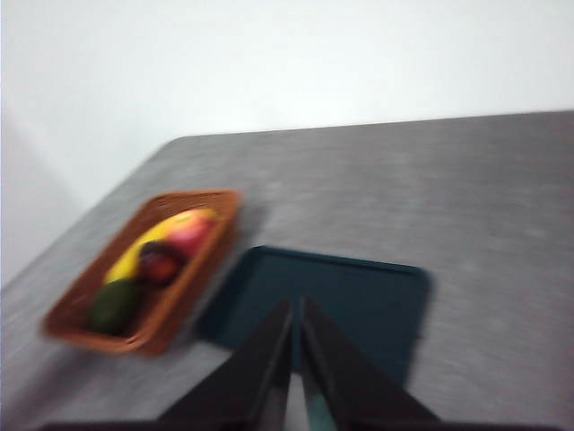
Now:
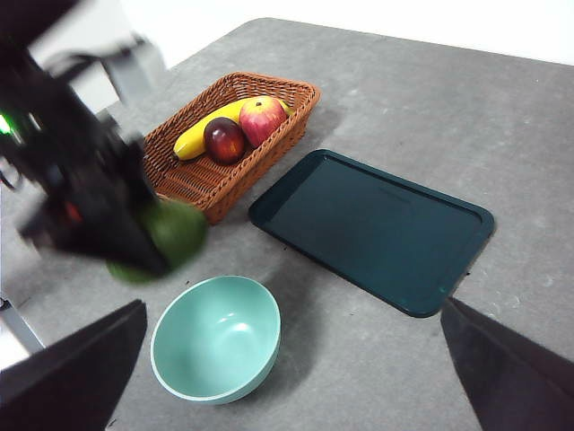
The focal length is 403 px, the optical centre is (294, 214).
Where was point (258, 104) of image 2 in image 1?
[185, 219]
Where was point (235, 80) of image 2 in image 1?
[158, 202]
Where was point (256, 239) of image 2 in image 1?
[210, 356]
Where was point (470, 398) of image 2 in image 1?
on the gripper
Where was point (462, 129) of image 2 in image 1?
[378, 197]
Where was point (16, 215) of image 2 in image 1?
out of view
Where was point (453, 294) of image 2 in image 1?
[414, 364]
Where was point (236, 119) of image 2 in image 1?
[165, 239]
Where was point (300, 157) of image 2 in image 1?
[238, 259]
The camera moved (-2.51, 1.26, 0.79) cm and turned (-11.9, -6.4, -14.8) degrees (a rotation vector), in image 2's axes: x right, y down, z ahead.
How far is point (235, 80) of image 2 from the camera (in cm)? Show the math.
Match in image 1: (158, 202)
Lens distortion: small
With the camera's turn undone = (158, 202) rotated by (11.9, 6.4, 14.8) degrees = (221, 90)
Disparity in x = 221 - 235 = -14 px
Pixels from centre = 221 - 294 = -73 px
Depth = (focal length * move right - pixels from centre * move ahead) / disparity = (403 * (-2.51) - (-73) * 0.79) / (-14) = (-1011.53 - (-57.67)) / (-14) = -953.86 / (-14) = 68.1 cm
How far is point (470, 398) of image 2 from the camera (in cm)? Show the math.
Match in image 1: it moves with the camera, so can't triangulate
Depth by eye ≈ 10.7 cm
